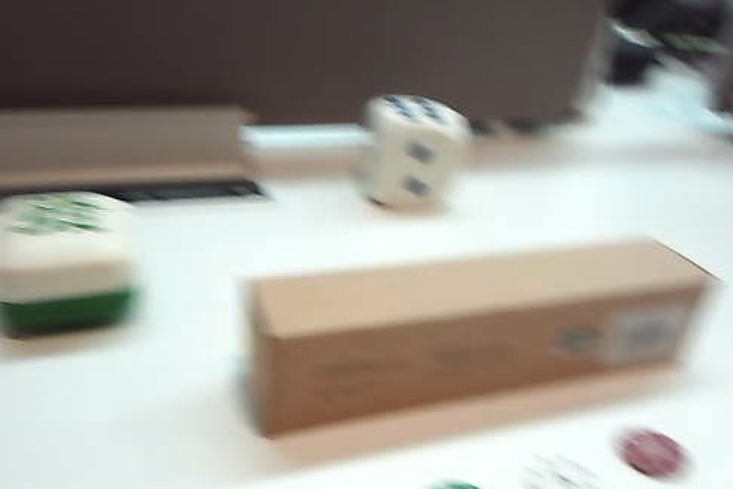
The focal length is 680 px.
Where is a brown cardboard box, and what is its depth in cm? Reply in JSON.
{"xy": [371, 340], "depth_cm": 36.4}
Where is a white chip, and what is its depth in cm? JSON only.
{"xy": [555, 480], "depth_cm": 36.8}
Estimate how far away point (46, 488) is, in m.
0.337
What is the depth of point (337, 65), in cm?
71.8
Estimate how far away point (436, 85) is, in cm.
76.7
